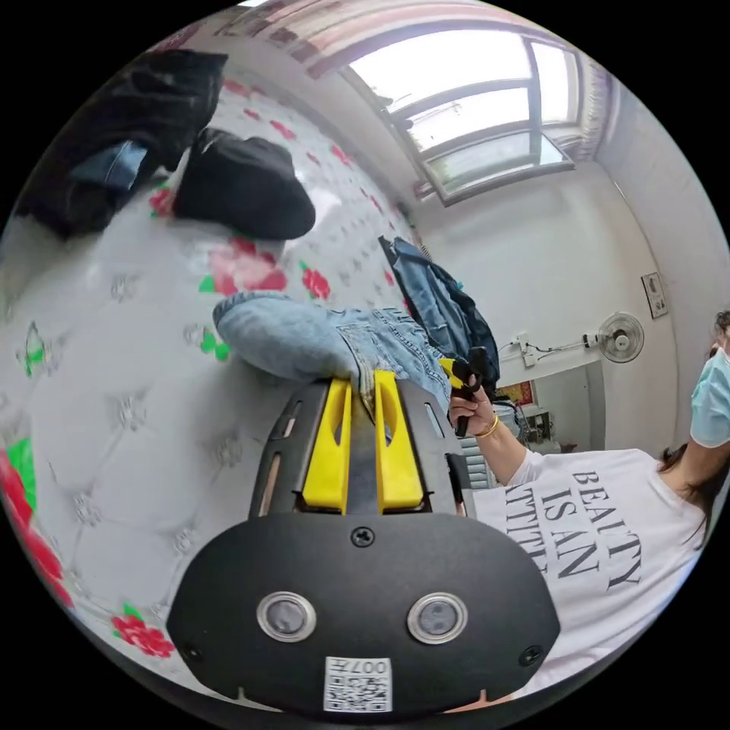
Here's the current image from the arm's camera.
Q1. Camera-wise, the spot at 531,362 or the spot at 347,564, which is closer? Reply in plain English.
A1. Of the spot at 531,362 and the spot at 347,564, the one in front from the camera's view is the spot at 347,564.

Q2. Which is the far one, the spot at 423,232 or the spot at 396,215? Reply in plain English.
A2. When the spot at 423,232 and the spot at 396,215 are compared by camera distance, the farther is the spot at 423,232.

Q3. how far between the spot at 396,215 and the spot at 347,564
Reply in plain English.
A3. A string stretched from the spot at 396,215 to the spot at 347,564 would measure 70.8 in.

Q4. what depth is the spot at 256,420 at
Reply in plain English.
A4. Along the camera's viewing axis, the spot at 256,420 is 9.7 in out.

